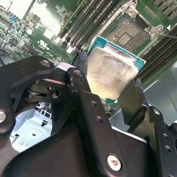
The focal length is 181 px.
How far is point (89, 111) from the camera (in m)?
0.08
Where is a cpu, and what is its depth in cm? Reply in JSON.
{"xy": [109, 71], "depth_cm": 14.4}
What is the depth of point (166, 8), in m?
0.25
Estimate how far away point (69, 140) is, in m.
0.07
